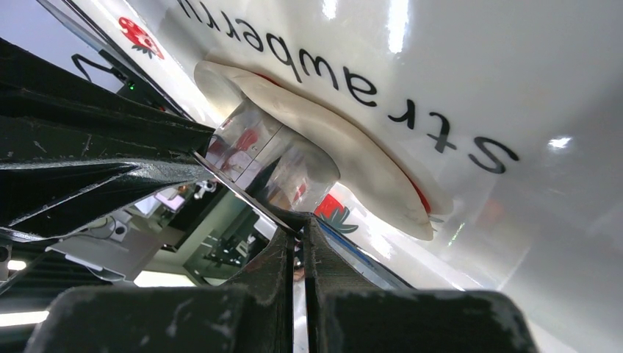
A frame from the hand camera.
Is the gap between the camera and pixel (589, 245) smaller than 3 cm?
Options: No | Yes
No
What depth does the camera see pixel (391, 209) at?
Options: 6.0 cm | 21.2 cm | 11.3 cm
11.3 cm
How far is pixel (173, 256) from where the picture was taken?
Options: 70.2 cm | 126.0 cm | 406.5 cm | 226.4 cm
406.5 cm
Depth ordering question: pixel (186, 143) in front of pixel (329, 31) relative to the camera?
Options: No | Yes
No
From the viewpoint of this shot, is pixel (181, 172) under 9 cm away?
Options: No | Yes
No
